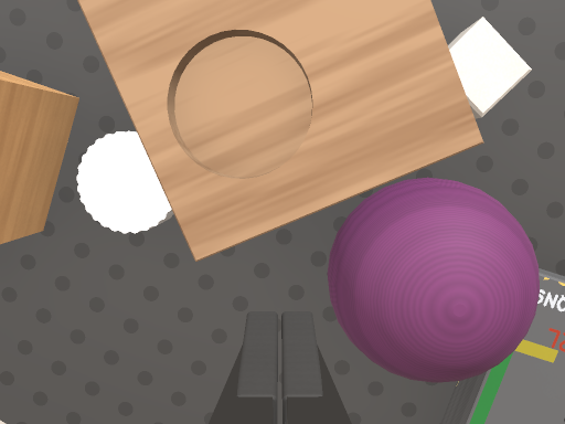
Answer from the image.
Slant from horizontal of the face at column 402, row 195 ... 70 deg
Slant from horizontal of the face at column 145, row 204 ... 0 deg
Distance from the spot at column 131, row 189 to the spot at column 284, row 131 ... 67 millimeters
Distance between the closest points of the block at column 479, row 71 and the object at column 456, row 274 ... 24 millimeters
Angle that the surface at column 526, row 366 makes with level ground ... 0 deg
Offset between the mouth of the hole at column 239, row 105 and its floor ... 8 millimeters
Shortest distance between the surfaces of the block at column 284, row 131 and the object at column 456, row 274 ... 4 millimeters
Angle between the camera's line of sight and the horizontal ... 82 deg
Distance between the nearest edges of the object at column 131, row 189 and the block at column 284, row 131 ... 3 millimeters
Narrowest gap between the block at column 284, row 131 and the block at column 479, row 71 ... 4 millimeters
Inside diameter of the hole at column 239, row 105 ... 41 millimeters
